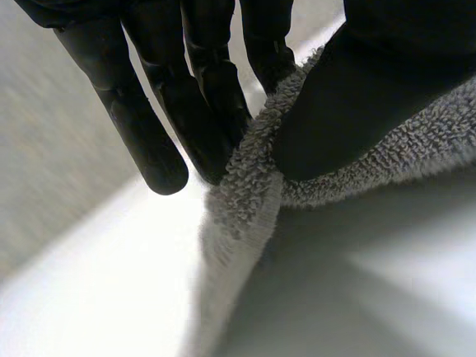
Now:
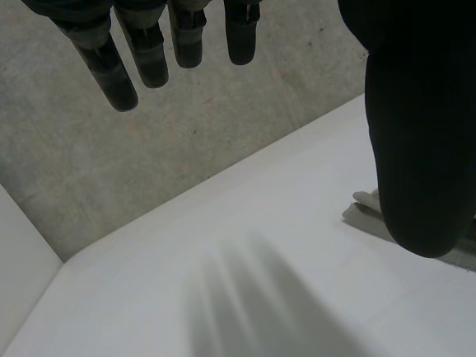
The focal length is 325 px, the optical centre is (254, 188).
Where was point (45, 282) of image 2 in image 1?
out of view
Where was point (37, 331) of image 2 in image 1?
out of view
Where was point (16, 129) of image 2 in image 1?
out of view
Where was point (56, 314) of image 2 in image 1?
out of view
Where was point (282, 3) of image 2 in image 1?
out of view
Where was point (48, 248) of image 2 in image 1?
out of view
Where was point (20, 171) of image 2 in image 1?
out of view
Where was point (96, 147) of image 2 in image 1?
out of view
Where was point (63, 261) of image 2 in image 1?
out of view
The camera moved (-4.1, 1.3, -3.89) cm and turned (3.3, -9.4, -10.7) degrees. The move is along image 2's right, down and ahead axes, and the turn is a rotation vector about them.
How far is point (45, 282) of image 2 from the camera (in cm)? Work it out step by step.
In image 1: out of view, so can't triangulate
Estimated depth ≈ 54.1 cm
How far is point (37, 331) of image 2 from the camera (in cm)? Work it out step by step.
In image 1: out of view, so can't triangulate
Estimated depth ≈ 39.4 cm
